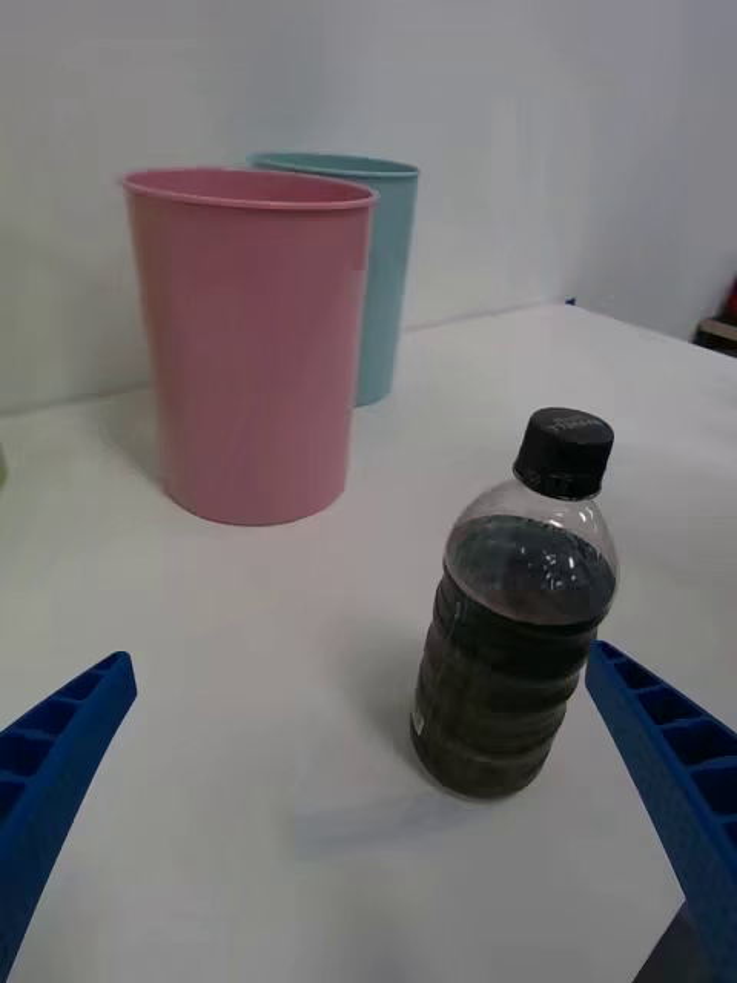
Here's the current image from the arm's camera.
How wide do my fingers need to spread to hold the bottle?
roughly 6.5 centimetres

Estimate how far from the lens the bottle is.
roughly 22.1 centimetres

